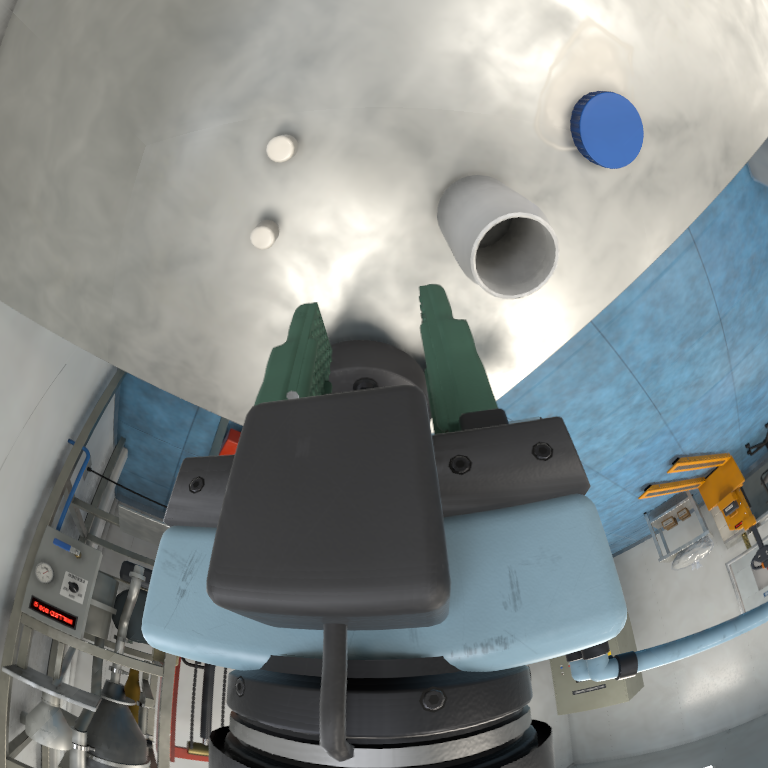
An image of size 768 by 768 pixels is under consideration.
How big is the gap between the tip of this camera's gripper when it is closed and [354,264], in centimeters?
17.3

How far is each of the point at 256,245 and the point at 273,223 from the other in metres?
0.025

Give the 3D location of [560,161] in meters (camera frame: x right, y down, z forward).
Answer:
(0.153, -0.193, 0.237)

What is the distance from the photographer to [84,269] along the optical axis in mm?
275

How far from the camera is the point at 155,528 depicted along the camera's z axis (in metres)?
0.942

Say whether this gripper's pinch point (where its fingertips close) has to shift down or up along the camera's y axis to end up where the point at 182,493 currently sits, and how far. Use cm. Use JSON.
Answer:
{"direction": "down", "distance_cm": 5.5}

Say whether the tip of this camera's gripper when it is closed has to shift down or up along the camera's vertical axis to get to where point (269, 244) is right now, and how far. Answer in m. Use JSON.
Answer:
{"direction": "up", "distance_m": 0.087}

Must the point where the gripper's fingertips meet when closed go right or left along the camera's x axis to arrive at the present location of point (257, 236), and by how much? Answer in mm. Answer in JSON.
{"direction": "left", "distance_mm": 99}

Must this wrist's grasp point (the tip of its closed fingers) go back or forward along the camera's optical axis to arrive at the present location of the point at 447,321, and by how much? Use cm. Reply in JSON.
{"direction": "back", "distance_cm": 3.5}

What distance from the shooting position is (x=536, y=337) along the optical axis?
37.2 centimetres

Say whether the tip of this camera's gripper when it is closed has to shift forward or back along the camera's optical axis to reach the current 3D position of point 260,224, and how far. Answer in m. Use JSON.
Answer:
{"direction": "forward", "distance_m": 0.105}

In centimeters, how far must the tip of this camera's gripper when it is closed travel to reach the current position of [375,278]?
17.8

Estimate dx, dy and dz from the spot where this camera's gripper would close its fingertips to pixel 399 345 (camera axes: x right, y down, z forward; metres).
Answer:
(0.022, -0.012, 0.219)

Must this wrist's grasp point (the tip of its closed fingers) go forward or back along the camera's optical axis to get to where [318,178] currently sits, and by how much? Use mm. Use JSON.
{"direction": "forward", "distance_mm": 95}

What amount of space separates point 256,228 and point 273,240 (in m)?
0.018

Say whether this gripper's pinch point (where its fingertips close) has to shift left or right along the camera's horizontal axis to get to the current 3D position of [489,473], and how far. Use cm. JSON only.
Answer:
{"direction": "right", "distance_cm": 2.6}

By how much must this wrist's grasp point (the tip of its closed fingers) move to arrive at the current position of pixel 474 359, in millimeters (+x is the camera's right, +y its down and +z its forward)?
(33, 21, -51)

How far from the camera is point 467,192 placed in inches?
8.77

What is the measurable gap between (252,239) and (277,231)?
23 mm

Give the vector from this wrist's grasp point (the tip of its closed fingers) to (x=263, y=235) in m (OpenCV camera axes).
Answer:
(-0.094, -0.093, 0.105)
